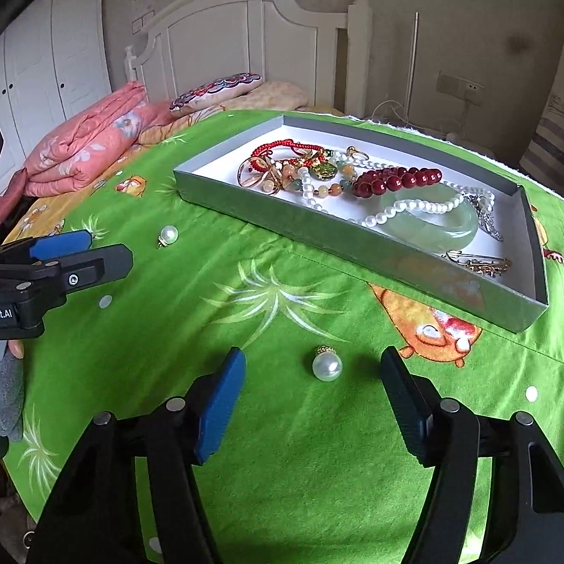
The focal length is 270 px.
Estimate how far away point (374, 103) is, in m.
0.845
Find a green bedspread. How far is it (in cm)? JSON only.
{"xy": [312, 477], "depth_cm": 9.2}
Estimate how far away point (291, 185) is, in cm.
20.5
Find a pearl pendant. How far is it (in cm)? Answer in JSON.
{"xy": [327, 367], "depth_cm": 11.5}
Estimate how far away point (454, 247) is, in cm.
16.4
